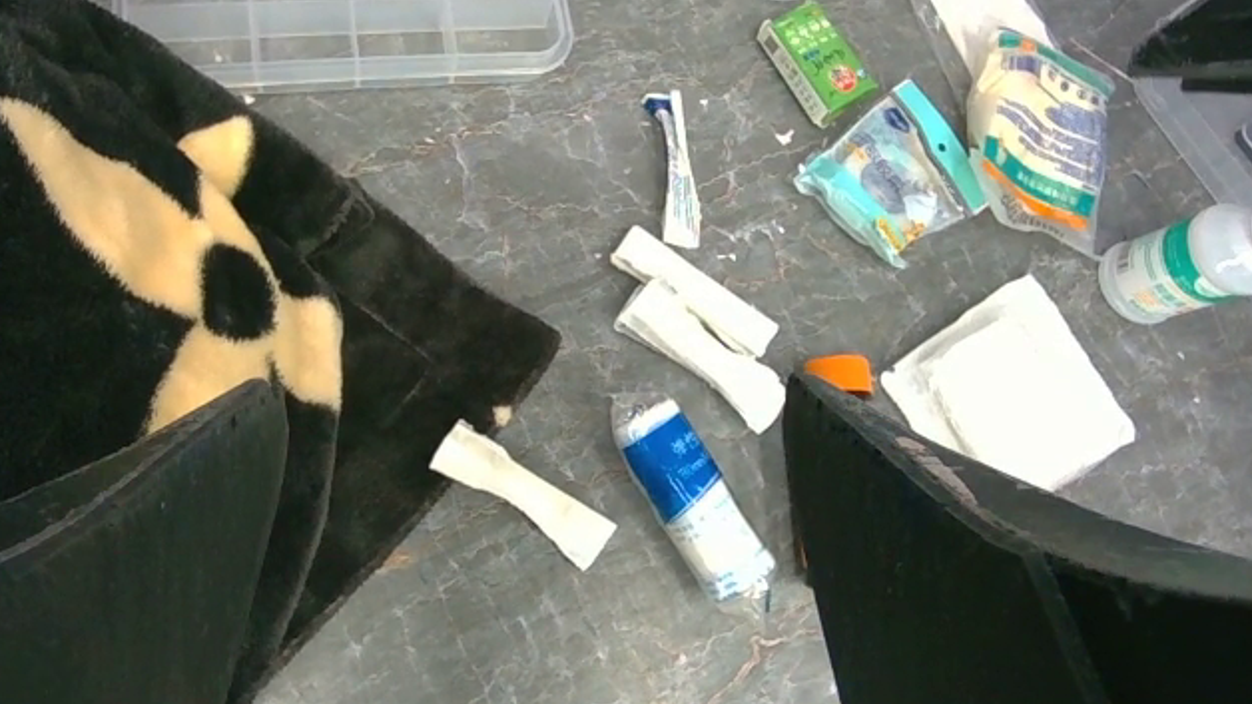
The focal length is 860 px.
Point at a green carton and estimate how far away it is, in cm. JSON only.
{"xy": [818, 64], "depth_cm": 44.2}
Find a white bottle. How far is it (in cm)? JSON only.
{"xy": [1217, 258], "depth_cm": 39.9}
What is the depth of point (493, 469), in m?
0.359
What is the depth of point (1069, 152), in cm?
45.9
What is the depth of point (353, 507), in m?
0.348
